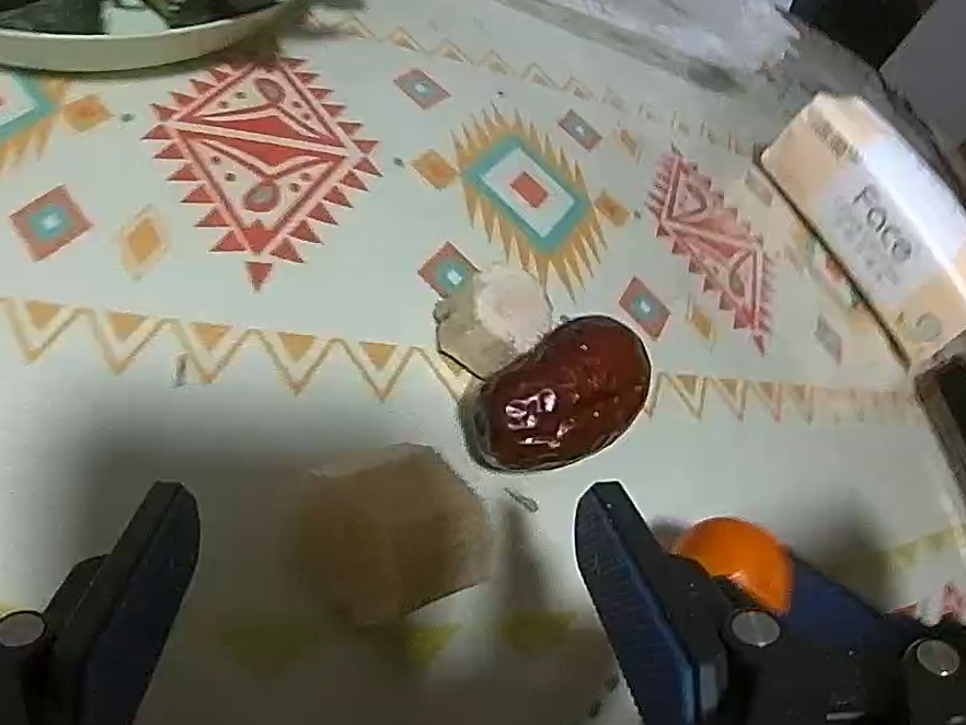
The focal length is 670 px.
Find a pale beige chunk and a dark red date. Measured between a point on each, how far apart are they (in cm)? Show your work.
Pale beige chunk: pixel (391, 545), depth ≈ 11.2 cm
Dark red date: pixel (559, 391), depth ≈ 14.8 cm
Difference across the image ≈ 4.4 cm
Depth difference = 14.8 - 11.2 = 3.6 cm
Distance = √(difference across the image² + depth difference²) = √(4.4² + 3.6²) = 5.7 cm
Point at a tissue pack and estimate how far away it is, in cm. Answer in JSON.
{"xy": [882, 223], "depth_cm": 25.9}
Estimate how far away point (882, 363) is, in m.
0.260
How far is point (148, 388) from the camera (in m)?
0.145
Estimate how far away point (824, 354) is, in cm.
24.3
